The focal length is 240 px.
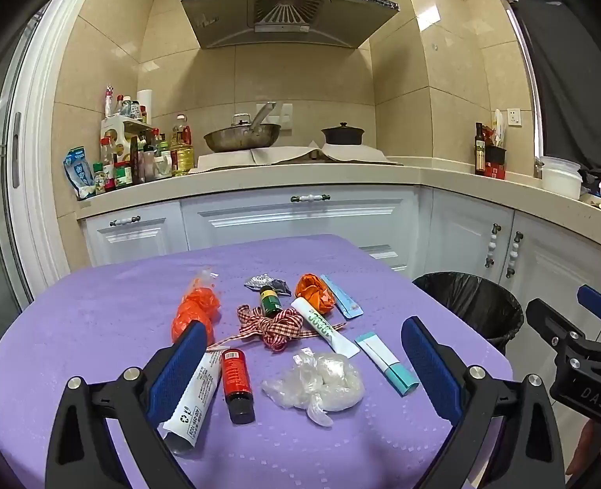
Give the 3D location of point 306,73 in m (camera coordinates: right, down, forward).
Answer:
(0.027, -0.923, 1.063)

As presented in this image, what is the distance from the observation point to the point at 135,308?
0.968ft

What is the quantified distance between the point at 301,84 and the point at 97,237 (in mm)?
1173

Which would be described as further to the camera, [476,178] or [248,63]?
[248,63]

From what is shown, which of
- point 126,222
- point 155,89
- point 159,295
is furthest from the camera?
point 155,89

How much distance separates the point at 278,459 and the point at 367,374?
4.44 inches

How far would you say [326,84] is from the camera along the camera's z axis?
1.102 m

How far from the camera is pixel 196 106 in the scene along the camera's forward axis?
101.6 cm

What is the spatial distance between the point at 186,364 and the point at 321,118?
1.308 metres

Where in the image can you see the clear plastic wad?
[315, 380]

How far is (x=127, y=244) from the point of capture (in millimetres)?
636

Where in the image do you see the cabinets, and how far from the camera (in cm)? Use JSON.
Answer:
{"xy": [300, 222], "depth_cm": 73.9}

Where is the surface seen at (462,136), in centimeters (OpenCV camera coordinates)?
(71.4, -48.7, 81.3)

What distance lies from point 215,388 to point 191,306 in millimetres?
96

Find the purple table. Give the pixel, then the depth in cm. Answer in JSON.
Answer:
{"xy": [104, 305], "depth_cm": 29.4}

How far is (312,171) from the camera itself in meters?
0.679

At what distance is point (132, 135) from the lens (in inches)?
30.64

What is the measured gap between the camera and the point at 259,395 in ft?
0.576

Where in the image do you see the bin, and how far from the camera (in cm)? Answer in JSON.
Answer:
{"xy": [472, 301], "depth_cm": 46.9}

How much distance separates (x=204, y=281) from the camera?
299 mm

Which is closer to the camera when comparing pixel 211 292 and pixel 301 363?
pixel 301 363
